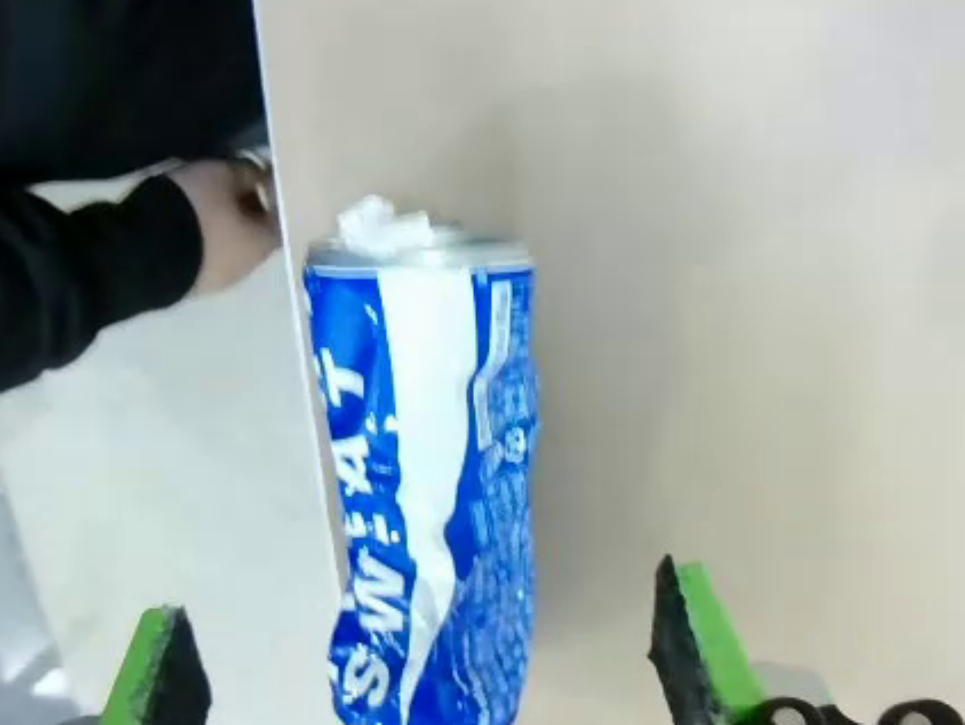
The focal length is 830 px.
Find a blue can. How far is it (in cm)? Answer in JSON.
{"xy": [428, 490], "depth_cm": 16.9}
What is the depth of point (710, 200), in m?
0.18
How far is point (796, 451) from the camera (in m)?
0.19
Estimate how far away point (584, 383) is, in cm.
20.1
